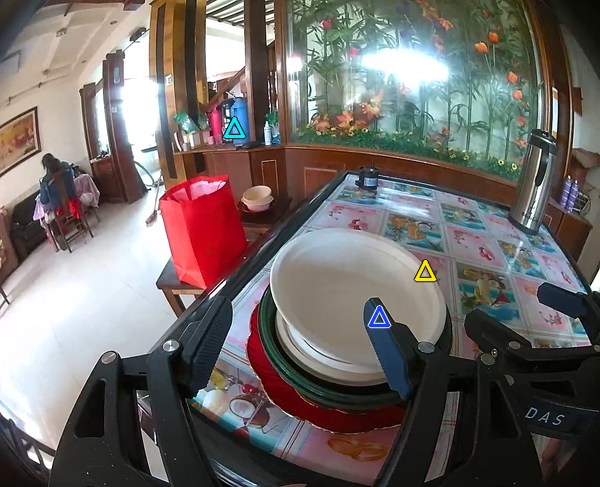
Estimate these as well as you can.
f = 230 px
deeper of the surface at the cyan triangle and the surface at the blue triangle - the surface at the cyan triangle
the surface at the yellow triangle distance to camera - 7.8 in
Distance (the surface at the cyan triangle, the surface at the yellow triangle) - 66.3 in
